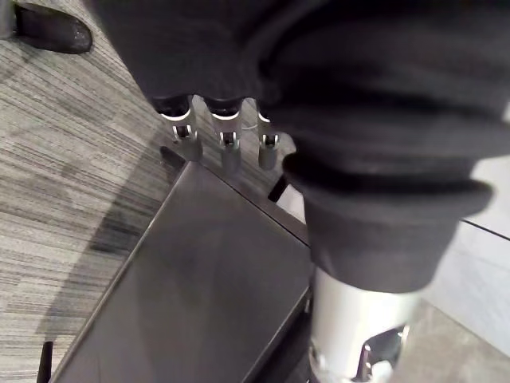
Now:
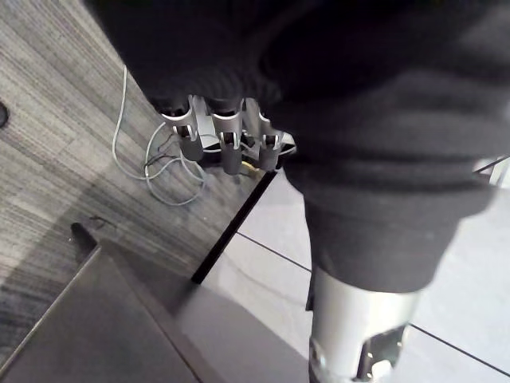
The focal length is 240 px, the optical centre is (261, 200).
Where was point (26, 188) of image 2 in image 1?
[119, 113]
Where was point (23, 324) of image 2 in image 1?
[135, 232]
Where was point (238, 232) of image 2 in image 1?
hidden
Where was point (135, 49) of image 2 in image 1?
on the gripper
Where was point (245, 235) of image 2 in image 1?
hidden
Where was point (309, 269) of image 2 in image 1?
hidden
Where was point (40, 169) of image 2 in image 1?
[127, 94]
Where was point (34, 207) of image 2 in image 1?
[128, 131]
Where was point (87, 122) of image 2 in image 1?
hidden
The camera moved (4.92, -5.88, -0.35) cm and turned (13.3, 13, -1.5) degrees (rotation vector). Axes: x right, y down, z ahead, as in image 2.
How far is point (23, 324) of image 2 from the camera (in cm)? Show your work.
Same point in image 1: (135, 232)
Lens distortion: small
Without the rotation = (135, 232) rotated by (-13.3, -13, 1.5) degrees = (40, 298)
Disparity in y = 298 - 324 = -26 px
Pixels from centre = 298 - 200 = 98 px
Depth = (focal length × move down - pixels from centre × move ahead) / disparity = (240 × (-5.88) - 98 × (-0.35)) / (-26) = (-1411.2 - (-34.3)) / (-26) = -1376.9 / (-26) = 53.0 cm
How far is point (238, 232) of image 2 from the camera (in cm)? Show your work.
Same point in image 1: hidden, so can't triangulate
Depth ≈ 88.3 cm
